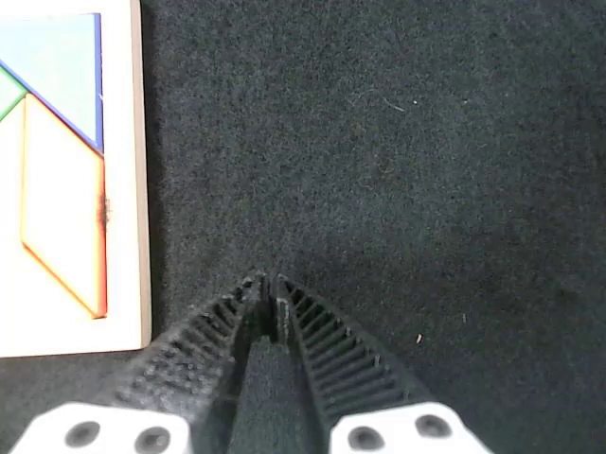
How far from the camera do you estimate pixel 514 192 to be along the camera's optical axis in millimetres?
136

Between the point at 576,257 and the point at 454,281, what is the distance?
0.038 metres

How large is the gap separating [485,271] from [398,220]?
31 mm

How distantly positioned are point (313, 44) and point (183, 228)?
0.075 meters

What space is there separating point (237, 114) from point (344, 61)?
0.131 ft

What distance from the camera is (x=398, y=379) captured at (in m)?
0.088

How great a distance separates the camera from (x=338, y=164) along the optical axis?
0.140 metres

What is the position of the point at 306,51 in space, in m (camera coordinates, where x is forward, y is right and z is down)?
(0.144, 0.003, -0.057)

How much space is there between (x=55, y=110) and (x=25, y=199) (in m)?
0.031

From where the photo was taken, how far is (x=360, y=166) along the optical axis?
0.459 ft

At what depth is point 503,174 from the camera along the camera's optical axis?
137 mm

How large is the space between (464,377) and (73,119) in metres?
0.149

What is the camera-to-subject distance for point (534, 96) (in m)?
0.139

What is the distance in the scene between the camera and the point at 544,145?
0.137m

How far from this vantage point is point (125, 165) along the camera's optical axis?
14.0 centimetres

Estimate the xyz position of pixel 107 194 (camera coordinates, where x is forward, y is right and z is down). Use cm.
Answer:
(13.9, -6.1, -0.8)

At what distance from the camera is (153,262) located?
14.1 cm

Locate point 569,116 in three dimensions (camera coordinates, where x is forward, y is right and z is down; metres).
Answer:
(0.137, 0.087, -0.033)
